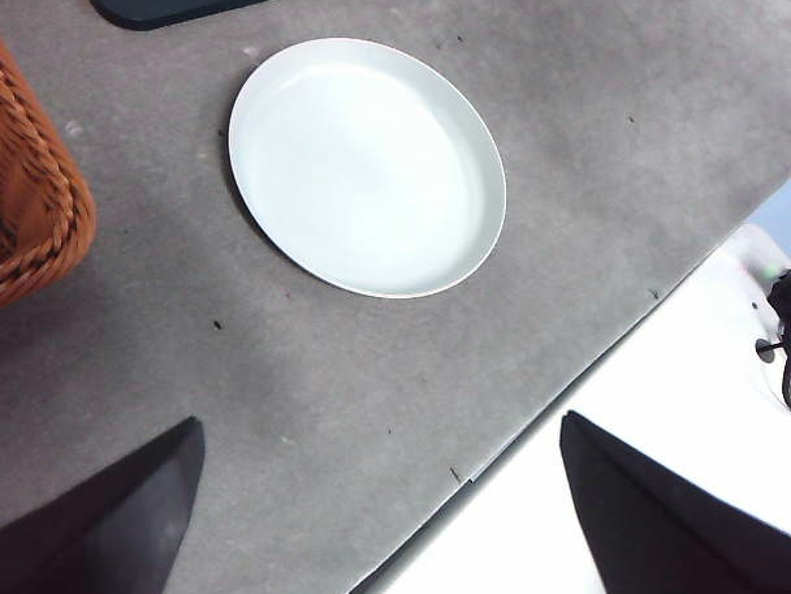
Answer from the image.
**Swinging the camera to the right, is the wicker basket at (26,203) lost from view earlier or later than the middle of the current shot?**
earlier

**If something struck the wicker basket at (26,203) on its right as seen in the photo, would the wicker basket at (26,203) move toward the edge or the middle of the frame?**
the edge

